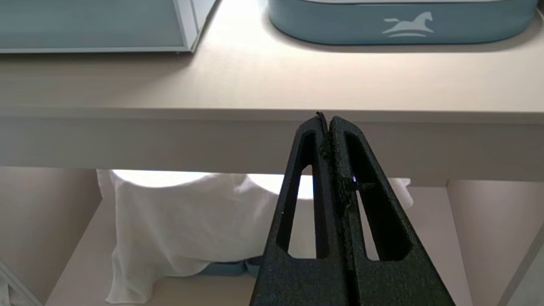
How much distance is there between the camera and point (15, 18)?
1.602 feet

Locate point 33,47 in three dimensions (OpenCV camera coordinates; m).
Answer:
(-0.280, -0.125, 0.511)

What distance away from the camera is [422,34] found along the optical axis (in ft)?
1.56

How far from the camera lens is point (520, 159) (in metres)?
0.44

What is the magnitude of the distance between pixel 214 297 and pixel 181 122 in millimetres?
487

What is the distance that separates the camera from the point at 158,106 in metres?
0.44

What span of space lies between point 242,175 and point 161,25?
296mm

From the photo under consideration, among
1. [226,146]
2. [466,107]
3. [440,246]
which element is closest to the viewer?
[466,107]

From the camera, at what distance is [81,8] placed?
47.1 centimetres

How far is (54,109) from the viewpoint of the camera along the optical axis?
1.501ft

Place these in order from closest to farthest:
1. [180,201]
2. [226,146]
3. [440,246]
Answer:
[226,146], [180,201], [440,246]

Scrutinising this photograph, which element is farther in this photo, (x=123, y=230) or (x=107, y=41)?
(x=123, y=230)

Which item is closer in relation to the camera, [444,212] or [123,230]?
[123,230]

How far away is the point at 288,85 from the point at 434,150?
16.7 centimetres

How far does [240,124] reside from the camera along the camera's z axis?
43.9cm

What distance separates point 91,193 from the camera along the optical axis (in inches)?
38.80

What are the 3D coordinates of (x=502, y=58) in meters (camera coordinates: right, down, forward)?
(0.255, -0.105, 0.454)

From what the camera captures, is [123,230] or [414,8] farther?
[123,230]

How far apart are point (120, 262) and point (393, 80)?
669 mm

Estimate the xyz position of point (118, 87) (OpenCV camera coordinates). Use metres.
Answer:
(-0.167, -0.071, 0.471)

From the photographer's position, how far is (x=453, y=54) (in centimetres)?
46.8

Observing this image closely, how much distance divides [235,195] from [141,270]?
26.9 centimetres

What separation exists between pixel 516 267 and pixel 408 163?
294 millimetres
